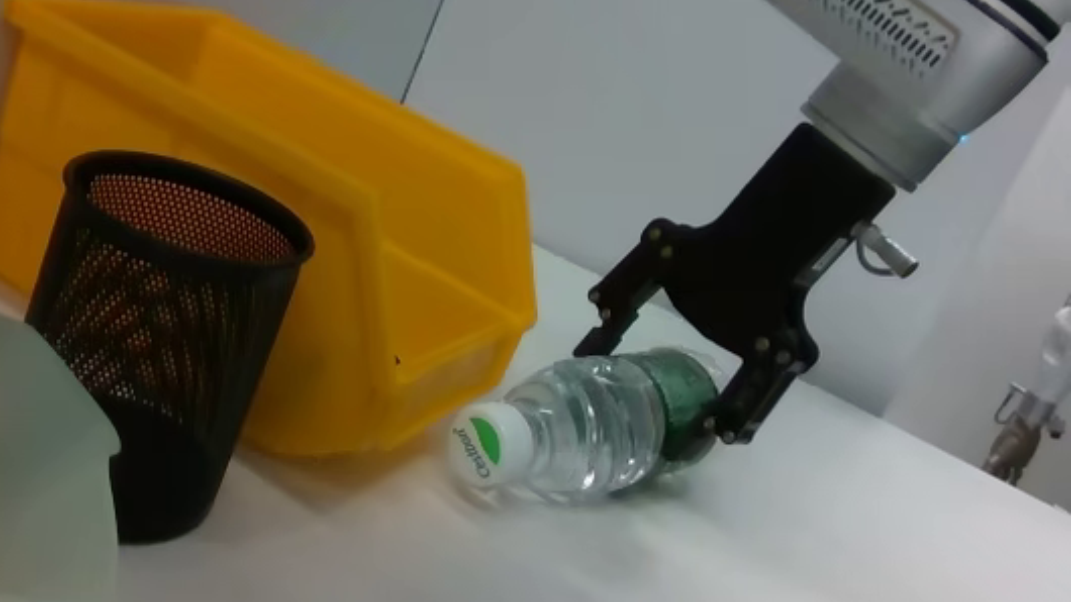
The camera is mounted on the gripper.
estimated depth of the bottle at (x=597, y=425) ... 52 cm
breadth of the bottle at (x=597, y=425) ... 6 cm
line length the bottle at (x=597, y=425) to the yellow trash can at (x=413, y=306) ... 10 cm
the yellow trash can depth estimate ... 57 cm
